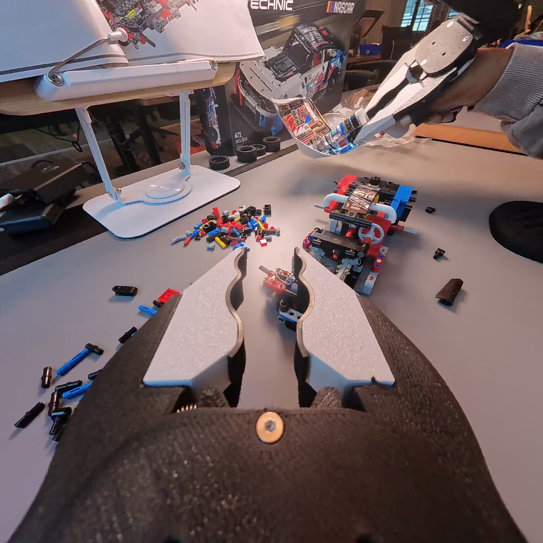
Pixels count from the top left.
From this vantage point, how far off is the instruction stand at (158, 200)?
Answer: 368 mm
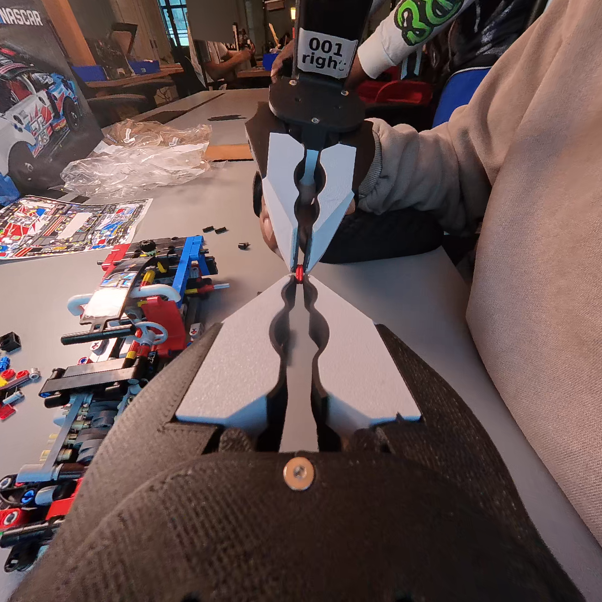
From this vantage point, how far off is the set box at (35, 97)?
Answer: 428 mm
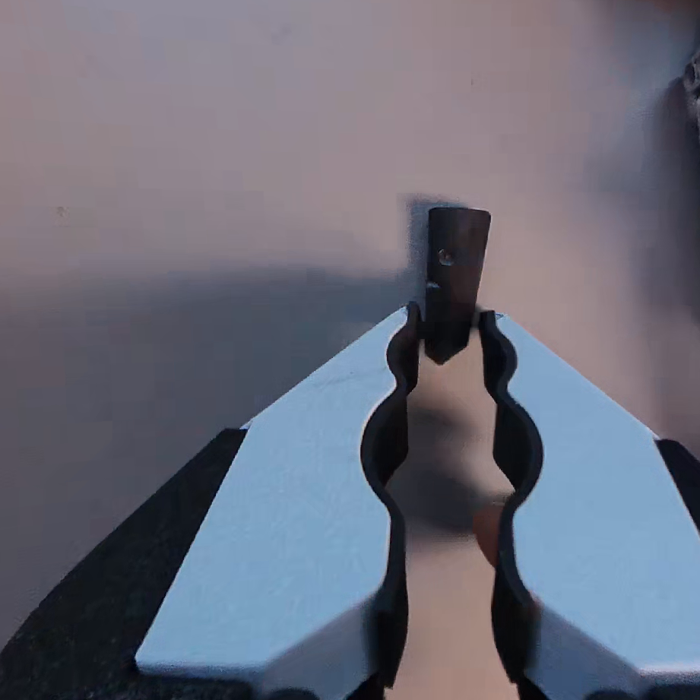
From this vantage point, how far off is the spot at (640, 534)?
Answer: 72 mm
